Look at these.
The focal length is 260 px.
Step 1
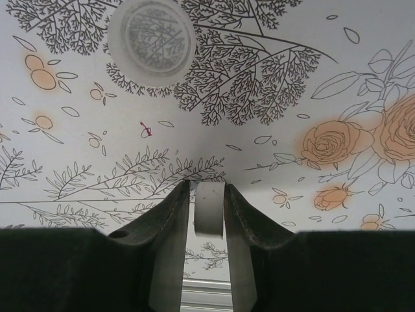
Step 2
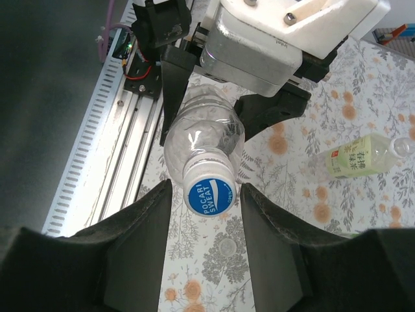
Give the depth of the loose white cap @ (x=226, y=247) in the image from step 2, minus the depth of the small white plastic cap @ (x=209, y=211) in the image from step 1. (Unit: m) 0.345 m
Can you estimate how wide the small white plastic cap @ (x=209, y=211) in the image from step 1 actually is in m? 0.015 m
